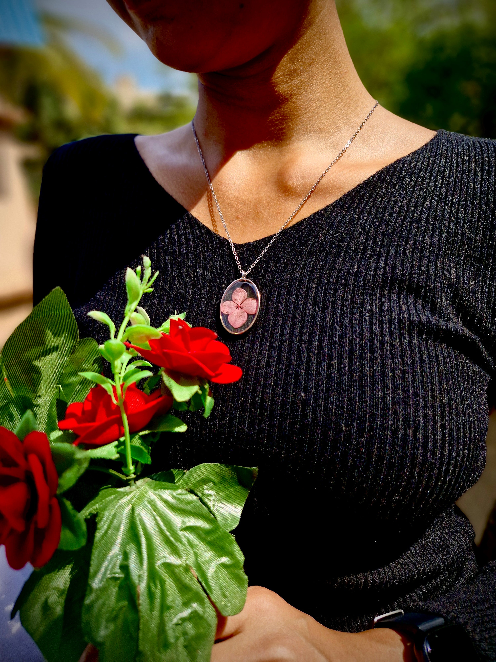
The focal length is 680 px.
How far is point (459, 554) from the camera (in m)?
0.538
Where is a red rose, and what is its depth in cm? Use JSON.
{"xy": [192, 354], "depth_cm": 36.5}
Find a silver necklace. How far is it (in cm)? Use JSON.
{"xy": [245, 288], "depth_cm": 52.0}
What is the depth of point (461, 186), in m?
0.526
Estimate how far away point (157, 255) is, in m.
0.568
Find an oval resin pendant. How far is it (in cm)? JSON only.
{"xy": [239, 306], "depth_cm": 51.4}
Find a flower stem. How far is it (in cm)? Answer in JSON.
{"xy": [124, 425], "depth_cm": 36.3}
